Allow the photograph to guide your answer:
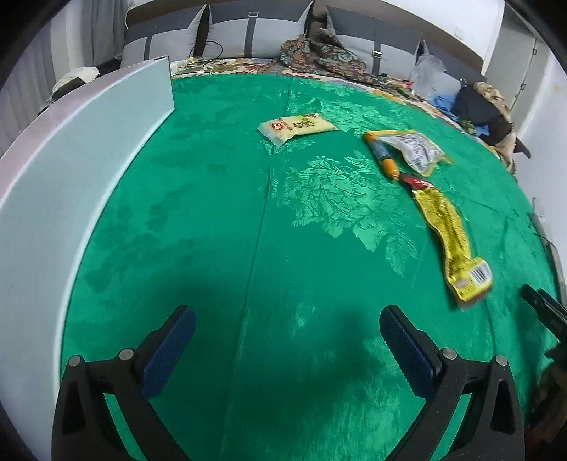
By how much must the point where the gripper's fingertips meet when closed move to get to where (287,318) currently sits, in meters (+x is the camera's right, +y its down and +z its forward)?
(0.001, 0.012, 0.000)

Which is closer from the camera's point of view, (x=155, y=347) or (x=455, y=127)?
(x=155, y=347)

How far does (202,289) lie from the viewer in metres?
0.13

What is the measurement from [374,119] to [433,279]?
29.7 cm

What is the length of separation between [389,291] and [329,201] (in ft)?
0.30

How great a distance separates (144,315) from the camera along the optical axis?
11.8 centimetres

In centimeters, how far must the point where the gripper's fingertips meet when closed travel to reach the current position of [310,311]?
1.8

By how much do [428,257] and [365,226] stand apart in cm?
6.9

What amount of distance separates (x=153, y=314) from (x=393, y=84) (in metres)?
1.23

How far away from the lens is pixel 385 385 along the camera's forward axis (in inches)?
4.32

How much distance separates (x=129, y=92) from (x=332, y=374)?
0.34m

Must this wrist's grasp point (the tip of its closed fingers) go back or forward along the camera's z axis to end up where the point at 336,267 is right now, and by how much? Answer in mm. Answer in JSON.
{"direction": "forward", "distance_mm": 23}

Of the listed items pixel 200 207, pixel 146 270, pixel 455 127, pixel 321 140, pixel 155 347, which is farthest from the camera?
pixel 455 127

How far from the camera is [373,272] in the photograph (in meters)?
0.15

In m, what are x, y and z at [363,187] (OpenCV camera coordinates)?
(0.078, -0.057, 0.206)

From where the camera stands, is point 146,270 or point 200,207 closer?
point 146,270

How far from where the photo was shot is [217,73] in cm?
61.8

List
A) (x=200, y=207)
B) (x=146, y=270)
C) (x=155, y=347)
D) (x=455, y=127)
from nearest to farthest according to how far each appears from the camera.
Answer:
(x=155, y=347) → (x=146, y=270) → (x=200, y=207) → (x=455, y=127)

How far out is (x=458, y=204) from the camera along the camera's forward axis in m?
0.22

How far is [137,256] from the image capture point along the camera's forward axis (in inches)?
5.51

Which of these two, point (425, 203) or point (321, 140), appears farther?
point (321, 140)

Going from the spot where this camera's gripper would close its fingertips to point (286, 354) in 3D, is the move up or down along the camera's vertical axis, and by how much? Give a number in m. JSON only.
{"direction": "down", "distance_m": 0.031}

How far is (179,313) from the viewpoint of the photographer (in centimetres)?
9.6

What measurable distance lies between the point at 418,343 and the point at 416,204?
0.18 meters

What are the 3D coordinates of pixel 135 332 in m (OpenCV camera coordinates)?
(-0.100, 0.059, 0.111)

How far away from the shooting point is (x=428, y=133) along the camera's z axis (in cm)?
34.0

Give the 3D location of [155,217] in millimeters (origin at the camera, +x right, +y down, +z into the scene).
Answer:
(-110, -22, 160)
